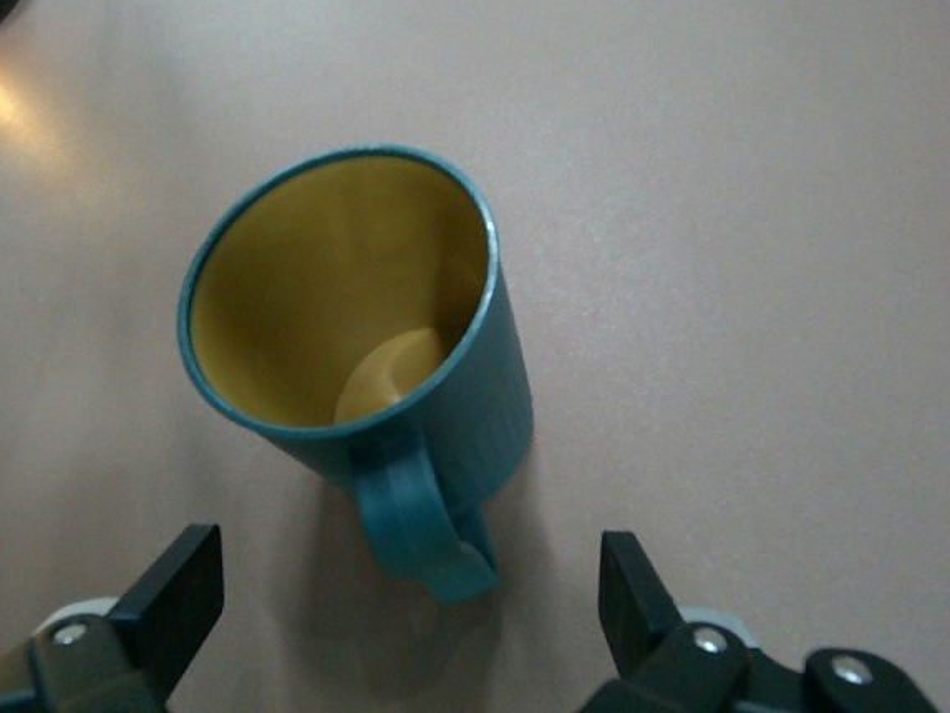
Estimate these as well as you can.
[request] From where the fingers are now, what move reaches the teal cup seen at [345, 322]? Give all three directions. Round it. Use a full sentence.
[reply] The TCP reaches the teal cup seen at [345, 322] after a tool-frame translation of 3 cm left, 6 cm up and 7 cm forward.
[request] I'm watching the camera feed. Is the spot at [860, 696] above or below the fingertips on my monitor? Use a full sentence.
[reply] The spot at [860, 696] appears below the fingertips in the frame.
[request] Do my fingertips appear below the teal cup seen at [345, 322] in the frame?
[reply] Yes.
